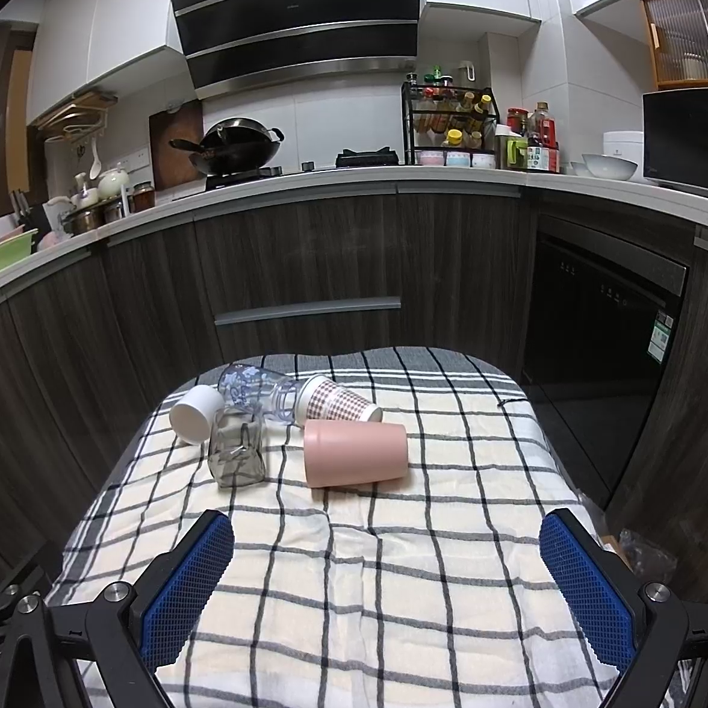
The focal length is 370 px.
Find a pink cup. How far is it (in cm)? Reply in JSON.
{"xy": [342, 453], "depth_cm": 36.8}
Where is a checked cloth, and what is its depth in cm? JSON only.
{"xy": [388, 627], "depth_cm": 26.2}
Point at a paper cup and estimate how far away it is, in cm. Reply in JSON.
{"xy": [191, 415], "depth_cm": 43.7}
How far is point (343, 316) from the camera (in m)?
1.09
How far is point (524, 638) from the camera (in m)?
0.24
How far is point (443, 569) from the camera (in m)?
0.31
